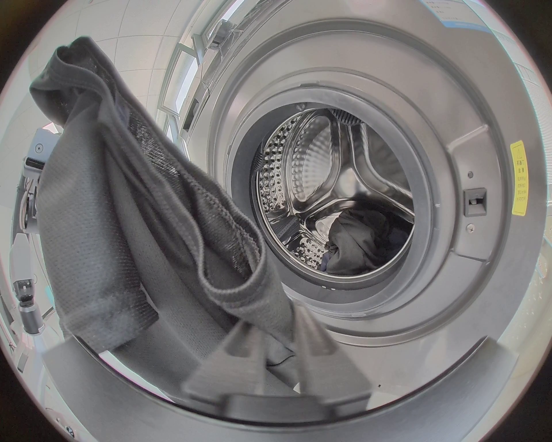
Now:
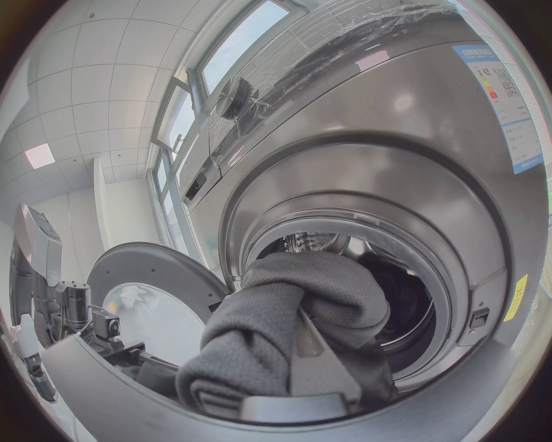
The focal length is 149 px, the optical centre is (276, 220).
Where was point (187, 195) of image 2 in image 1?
[185, 127]
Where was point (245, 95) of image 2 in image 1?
[227, 30]
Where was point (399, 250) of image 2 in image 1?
[341, 100]
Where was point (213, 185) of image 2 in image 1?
[203, 106]
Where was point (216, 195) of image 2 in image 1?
[205, 114]
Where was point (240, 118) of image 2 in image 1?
[222, 45]
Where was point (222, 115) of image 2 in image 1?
[210, 46]
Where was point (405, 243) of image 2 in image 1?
[346, 93]
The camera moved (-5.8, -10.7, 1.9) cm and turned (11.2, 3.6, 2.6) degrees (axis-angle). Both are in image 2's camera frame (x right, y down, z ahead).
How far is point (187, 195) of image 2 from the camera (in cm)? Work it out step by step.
Match in image 1: (185, 127)
Lens distortion: too large to triangulate
Estimated depth ≈ 31.4 cm
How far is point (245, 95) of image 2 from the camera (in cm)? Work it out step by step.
Match in image 1: (227, 30)
Lens distortion: too large to triangulate
Estimated depth ≈ 14.2 cm
